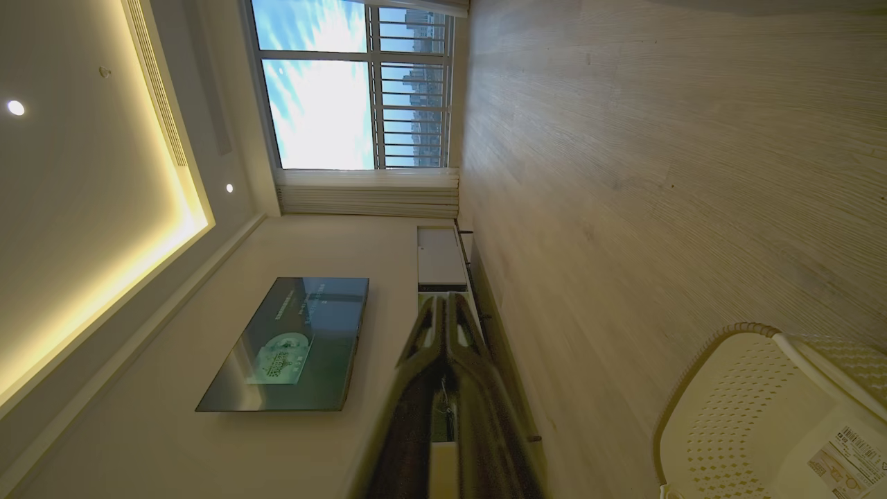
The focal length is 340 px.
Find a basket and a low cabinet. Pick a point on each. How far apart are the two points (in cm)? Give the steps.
Basket: at (755, 409), depth ≈ 43.2 cm
Low cabinet: at (440, 259), depth ≈ 242.8 cm
Offset across the image ≈ 44.2 cm
Depth offset = 242.8 - 43.2 = 199.6 cm
Straight-line distance = √(offset across the image² + depth offset²) = √(44.2² + 199.6²) = 204.4 cm
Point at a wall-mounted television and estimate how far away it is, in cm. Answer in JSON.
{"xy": [291, 343], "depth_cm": 217.8}
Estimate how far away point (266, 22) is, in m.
3.73
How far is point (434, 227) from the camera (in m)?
2.89
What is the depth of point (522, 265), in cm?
165.7
